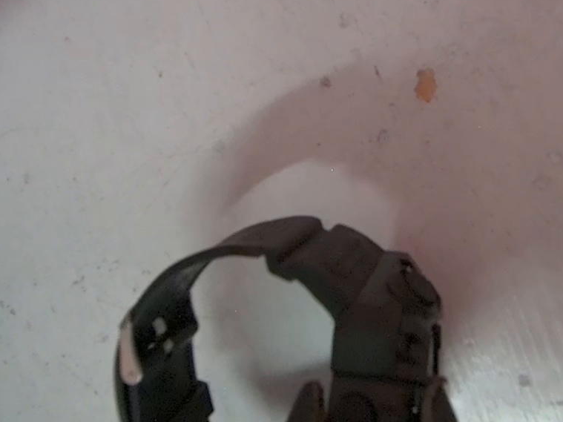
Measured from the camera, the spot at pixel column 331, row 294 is 10.0 cm away.
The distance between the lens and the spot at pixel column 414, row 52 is 11.8 cm.
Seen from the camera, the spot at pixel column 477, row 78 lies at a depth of 11.2 cm.
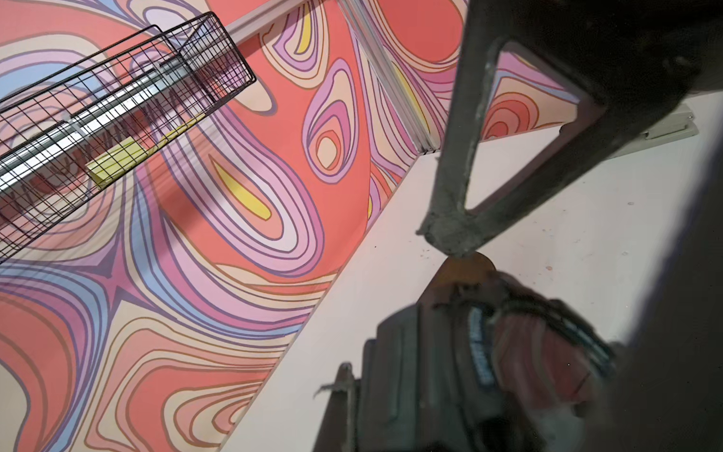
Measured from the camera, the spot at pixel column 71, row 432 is 44.1 cm away.
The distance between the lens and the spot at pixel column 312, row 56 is 70.3 cm.
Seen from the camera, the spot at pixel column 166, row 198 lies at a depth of 52.6 cm.
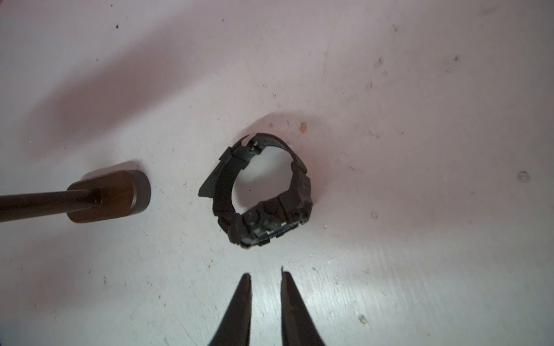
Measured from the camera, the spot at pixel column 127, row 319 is 22.7 cm away.
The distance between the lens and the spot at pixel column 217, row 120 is 17.9 cm.
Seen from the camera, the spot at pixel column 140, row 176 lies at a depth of 20.7 cm.
